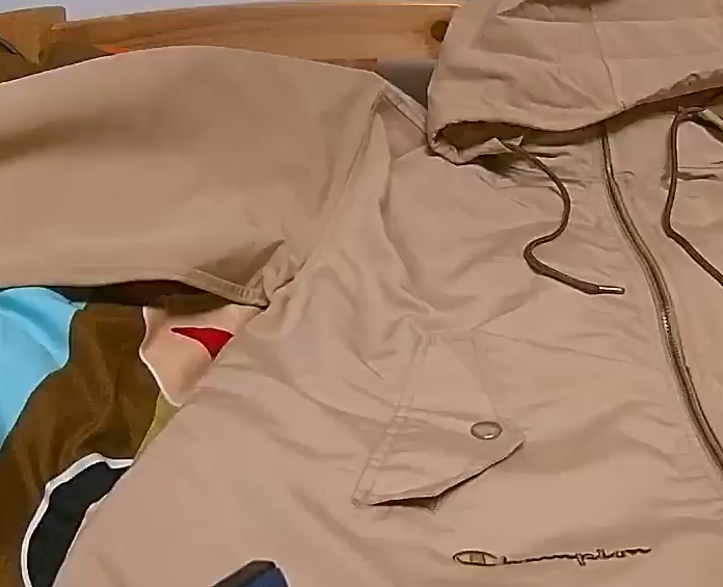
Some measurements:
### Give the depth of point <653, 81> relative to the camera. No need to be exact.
23 inches

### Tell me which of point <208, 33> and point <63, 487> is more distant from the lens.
point <208, 33>

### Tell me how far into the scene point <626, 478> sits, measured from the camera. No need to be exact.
12 inches

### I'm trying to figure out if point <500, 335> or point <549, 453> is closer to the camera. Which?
point <549, 453>

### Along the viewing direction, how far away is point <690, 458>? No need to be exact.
12 inches

